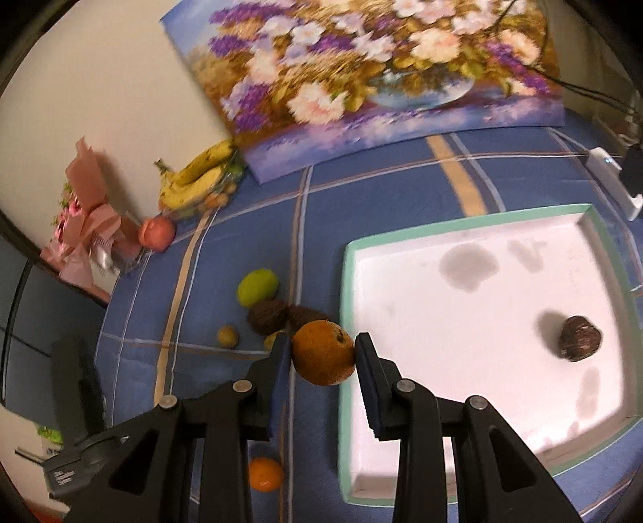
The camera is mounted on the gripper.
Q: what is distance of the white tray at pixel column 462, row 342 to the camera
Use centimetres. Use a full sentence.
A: The range from the camera to the white tray at pixel column 462, row 342 is 17.5 centimeters.
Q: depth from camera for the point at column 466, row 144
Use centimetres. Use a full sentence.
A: The camera depth at the point at column 466, row 144 is 27.0 centimeters.
